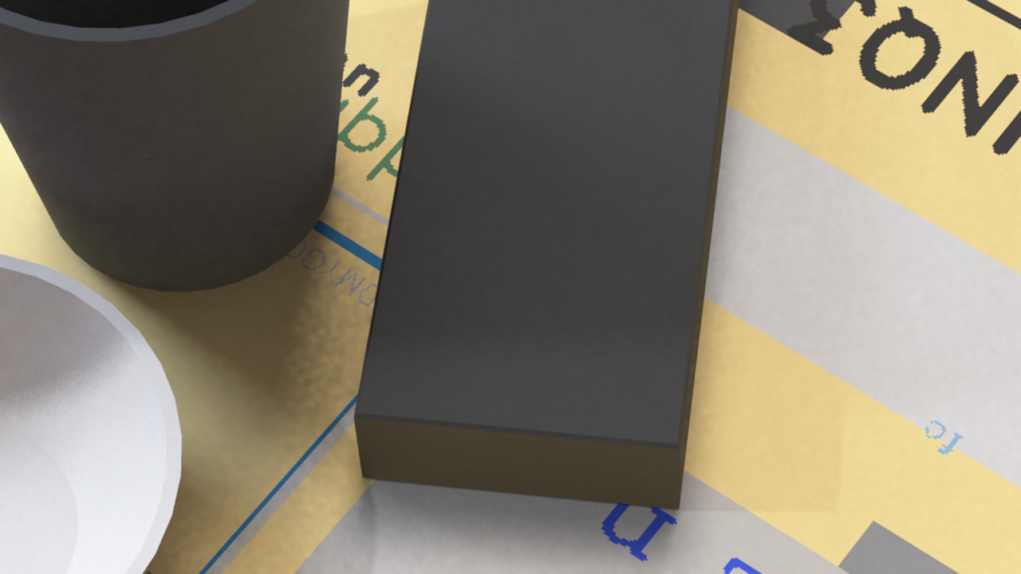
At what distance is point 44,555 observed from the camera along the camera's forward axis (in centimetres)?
67.5

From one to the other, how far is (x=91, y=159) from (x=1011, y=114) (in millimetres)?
205

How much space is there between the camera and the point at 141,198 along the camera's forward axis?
0.672 meters

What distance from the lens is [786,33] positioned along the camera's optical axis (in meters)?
0.743

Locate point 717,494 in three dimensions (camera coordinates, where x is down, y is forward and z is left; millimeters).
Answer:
(43, 682, -42)

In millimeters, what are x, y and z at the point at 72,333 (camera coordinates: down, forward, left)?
(10, 681, 89)

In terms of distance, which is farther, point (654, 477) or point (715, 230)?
point (715, 230)

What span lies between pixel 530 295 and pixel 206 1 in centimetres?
10.8

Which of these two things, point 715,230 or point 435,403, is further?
point 715,230

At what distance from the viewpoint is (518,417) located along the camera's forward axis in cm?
66.3

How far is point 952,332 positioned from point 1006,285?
0.017 m

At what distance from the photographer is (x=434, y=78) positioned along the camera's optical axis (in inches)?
27.86

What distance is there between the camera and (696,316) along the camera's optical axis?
26.62 inches

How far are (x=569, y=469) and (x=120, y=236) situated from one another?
0.346 ft

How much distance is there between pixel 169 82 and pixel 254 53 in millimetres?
17

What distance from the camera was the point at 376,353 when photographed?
2.204ft

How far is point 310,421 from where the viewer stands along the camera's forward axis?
27.33 inches

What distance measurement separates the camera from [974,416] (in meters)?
0.690

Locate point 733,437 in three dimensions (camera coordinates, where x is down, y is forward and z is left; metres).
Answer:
(0.031, 0.689, -0.046)

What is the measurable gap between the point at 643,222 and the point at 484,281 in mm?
35
